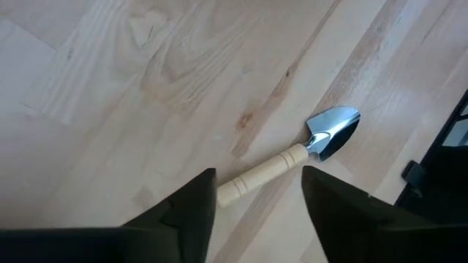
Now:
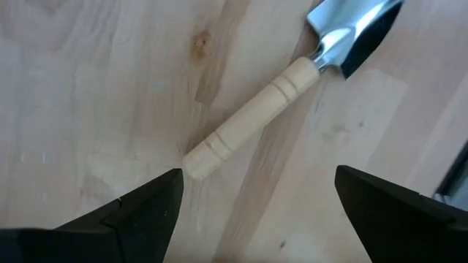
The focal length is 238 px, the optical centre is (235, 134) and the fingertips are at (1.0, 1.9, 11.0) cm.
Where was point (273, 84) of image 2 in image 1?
[281, 155]
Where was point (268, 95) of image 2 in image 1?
[276, 161]
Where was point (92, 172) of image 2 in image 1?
[147, 186]
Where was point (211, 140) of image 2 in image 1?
[237, 181]
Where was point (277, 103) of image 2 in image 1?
[281, 167]
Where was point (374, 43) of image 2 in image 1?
[339, 145]
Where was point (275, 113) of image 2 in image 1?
[278, 174]
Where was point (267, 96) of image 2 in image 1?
[275, 162]
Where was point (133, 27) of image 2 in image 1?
[212, 101]
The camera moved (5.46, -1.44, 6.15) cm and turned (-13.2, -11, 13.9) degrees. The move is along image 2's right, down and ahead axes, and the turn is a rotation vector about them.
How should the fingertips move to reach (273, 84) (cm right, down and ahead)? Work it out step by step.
Same point in image 1: (281, 155)
Lens distortion: small
Corrected for the turn = (281, 155) rotated by (13.2, 11, -13.9) degrees = (329, 81)
Disparity in x = 329 − 273 = 56 px
Pixels from centre = 329 − 235 = 94 px
Depth = (focal length × move right − pixels from centre × move ahead) ÷ disparity = (238 × 5.46 − 94 × 6.15) ÷ 56 = (1299.48 − 578.1) ÷ 56 = 721.38 ÷ 56 = 12.9 cm
Right of the camera = (x − centre x) × depth ÷ focal length = (273 − 235) × 12.9 ÷ 238 = 2.1 cm
Down from the camera = (y − centre y) × depth ÷ focal length = (84 − 134) × 12.9 ÷ 238 = -2.7 cm
From the fingertips = (right, down, depth) − fingertips = (2.1, -2.7, 12.9) − (1.0, 1.9, 11.0) = (1.1, -4.6, 1.9) cm
Would closing now pinch that exact spot? no
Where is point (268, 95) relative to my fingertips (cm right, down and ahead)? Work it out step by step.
Same point in image 1: (276, 161)
Lens distortion: small
Corrected for the turn = (276, 161) rotated by (13.2, 11, -13.9) degrees = (324, 89)
Disparity in x = 324 − 268 = 56 px
Pixels from centre = 324 − 235 = 89 px
Depth = (focal length × move right − pixels from centre × move ahead) ÷ disparity = (238 × 5.46 − 89 × 6.15) ÷ 56 = (1299.48 − 547.35) ÷ 56 = 752.13 ÷ 56 = 13.4 cm
Right of the camera = (x − centre x) × depth ÷ focal length = (268 − 235) × 13.4 ÷ 238 = 1.9 cm
Down from the camera = (y − centre y) × depth ÷ focal length = (95 − 134) × 13.4 ÷ 238 = -2.2 cm
From the fingertips = (right, down, depth) − fingertips = (1.9, -2.2, 13.4) − (1.0, 1.9, 11.0) = (0.9, -4.1, 2.4) cm
Would closing now pinch that exact spot? no
